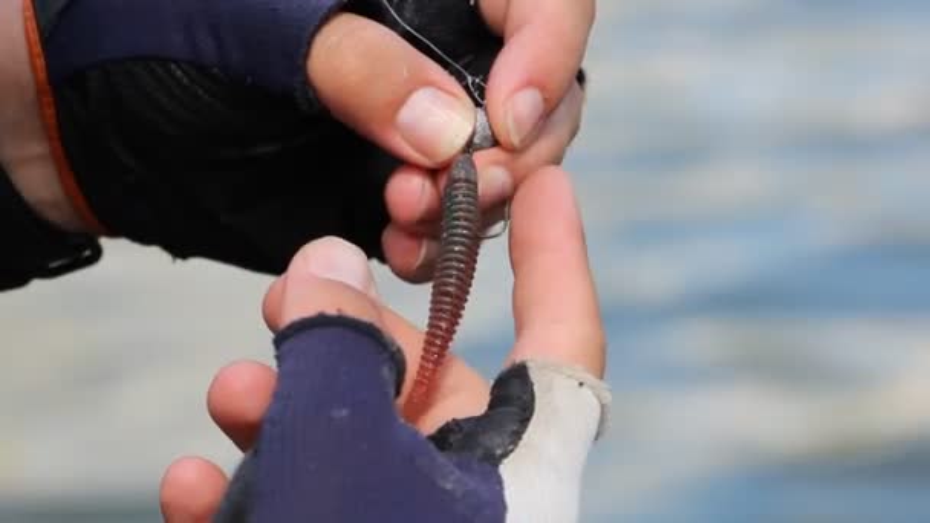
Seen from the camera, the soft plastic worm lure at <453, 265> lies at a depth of 62.1 cm.
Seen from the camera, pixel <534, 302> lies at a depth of 61.0 cm.
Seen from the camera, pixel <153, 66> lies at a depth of 71.6 cm.
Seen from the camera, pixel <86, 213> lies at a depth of 76.8 cm.
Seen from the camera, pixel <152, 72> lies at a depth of 71.7 cm.
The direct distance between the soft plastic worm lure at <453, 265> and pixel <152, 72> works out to 13.3 cm.
